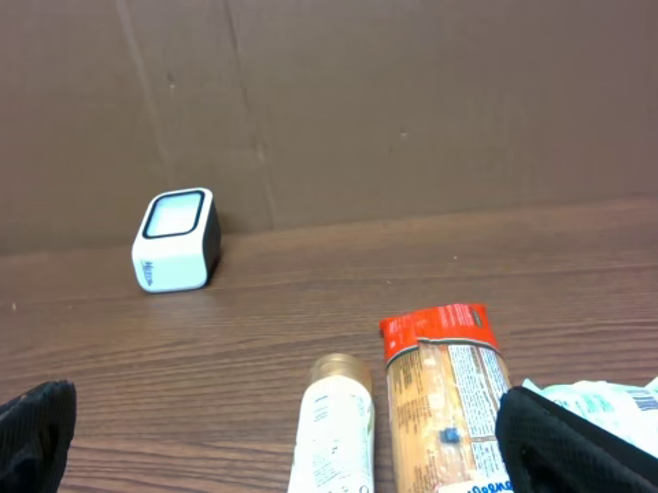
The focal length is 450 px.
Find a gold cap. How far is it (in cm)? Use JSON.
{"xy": [337, 363], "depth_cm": 30.5}
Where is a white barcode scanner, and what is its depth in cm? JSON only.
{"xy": [176, 247], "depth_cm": 52.4}
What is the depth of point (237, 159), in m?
0.632
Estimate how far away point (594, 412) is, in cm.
26.0
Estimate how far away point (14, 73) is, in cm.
63.9
